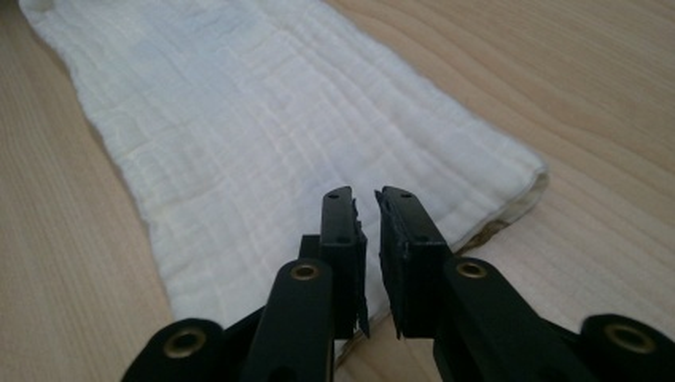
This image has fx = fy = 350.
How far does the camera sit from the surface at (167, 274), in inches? Around 5.5 inches.
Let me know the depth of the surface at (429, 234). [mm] The depth is 75 millimeters.
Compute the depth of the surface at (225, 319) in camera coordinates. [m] I'd estimate 0.121 meters.
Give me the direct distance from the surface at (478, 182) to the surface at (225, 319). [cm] About 10.8 centimeters apart.
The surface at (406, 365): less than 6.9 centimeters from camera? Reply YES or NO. NO.
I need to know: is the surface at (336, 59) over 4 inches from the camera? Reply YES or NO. YES.
